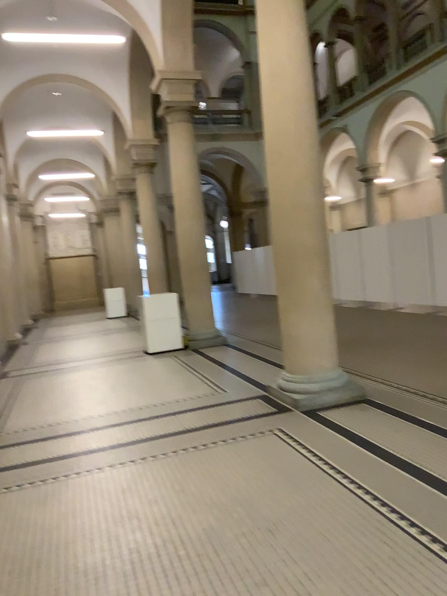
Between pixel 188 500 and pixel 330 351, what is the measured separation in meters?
2.21

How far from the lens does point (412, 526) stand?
2.50 m

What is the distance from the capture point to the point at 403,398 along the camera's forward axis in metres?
4.47

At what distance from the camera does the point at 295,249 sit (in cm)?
465

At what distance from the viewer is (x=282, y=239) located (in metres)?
4.68

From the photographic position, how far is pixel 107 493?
10.6 ft

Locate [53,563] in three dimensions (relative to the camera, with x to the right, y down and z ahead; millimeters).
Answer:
(-855, 1337, 2492)

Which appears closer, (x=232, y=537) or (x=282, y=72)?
(x=232, y=537)

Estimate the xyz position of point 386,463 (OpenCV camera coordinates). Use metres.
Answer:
(1.06, 1.09, 3.26)

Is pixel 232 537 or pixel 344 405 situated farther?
pixel 344 405

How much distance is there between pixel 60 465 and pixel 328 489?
2054 mm

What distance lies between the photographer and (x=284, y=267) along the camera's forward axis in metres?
4.73

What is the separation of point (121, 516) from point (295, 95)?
371cm

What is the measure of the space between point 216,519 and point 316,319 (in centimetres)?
235

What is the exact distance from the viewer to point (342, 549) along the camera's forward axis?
7.77 feet

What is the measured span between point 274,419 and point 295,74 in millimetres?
3097

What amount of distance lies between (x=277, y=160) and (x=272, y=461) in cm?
264

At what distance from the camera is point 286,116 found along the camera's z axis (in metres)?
4.52

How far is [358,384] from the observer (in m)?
4.79

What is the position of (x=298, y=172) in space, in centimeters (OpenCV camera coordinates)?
(68, -114, 459)
